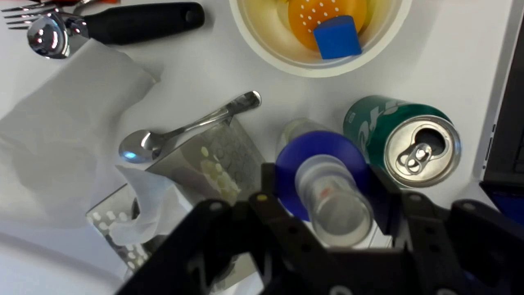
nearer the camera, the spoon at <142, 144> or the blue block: The blue block.
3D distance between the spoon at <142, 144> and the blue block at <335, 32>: 9 in.
